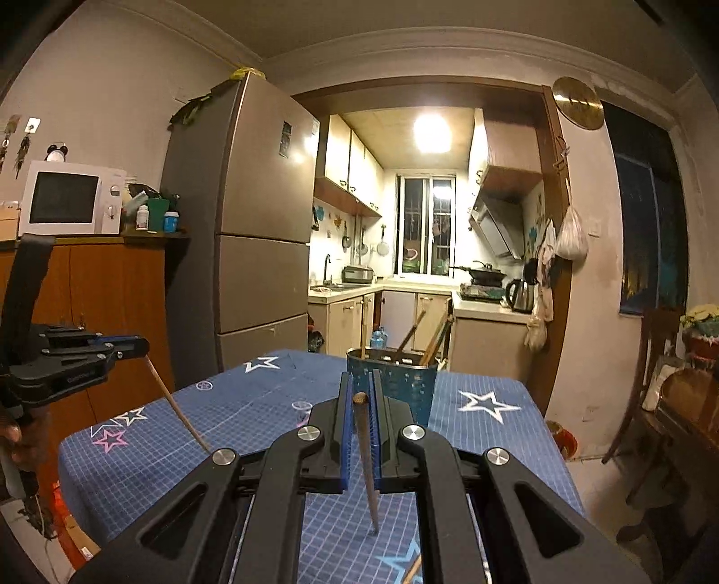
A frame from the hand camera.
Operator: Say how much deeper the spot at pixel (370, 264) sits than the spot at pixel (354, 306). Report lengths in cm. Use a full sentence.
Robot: The depth gap between the spot at pixel (354, 306) and the farther spot at pixel (370, 264) is 129 cm.
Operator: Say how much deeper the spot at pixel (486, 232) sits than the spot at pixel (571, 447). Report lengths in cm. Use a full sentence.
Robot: The depth gap between the spot at pixel (571, 447) and the farther spot at pixel (486, 232) is 152 cm.
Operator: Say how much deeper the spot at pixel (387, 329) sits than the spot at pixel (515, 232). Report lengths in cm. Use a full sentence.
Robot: The depth gap between the spot at pixel (515, 232) and the farther spot at pixel (387, 329) is 127 cm.
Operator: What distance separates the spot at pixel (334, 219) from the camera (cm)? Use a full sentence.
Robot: The spot at pixel (334, 219) appears at a camera distance of 298 cm.
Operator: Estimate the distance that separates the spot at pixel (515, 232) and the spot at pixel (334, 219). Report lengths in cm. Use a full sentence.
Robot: Between the spot at pixel (515, 232) and the spot at pixel (334, 219), the distance is 191 cm.
